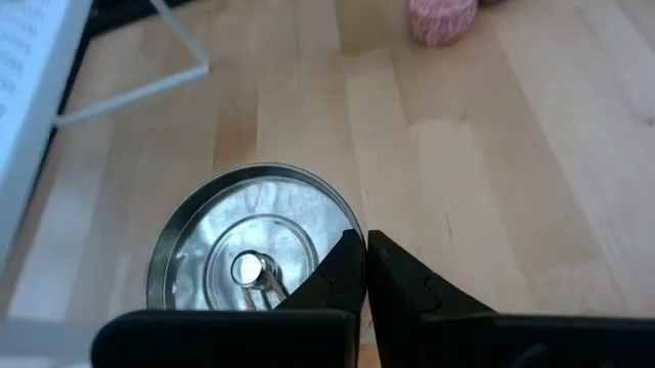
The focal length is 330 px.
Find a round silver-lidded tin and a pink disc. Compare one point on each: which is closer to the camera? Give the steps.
Round silver-lidded tin: pixel (260, 223), depth ≈ 12.9 cm
Pink disc: pixel (440, 18), depth ≈ 28.3 cm
Depths: 12.9 < 28.3
Answer: round silver-lidded tin
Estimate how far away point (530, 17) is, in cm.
29.9
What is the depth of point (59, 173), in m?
0.39
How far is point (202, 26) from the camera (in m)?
0.45
